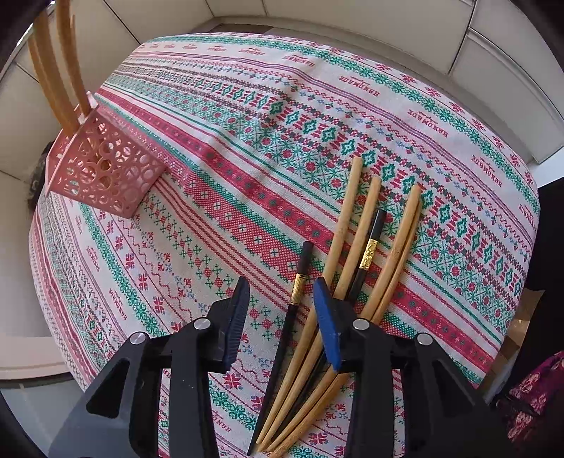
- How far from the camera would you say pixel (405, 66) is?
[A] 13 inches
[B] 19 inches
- B
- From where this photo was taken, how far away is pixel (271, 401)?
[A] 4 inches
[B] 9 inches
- A
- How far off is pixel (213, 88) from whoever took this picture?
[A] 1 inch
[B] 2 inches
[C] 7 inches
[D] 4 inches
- C
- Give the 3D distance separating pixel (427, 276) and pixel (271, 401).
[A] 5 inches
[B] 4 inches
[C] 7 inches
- A
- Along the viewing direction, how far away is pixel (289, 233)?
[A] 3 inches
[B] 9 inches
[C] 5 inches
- C
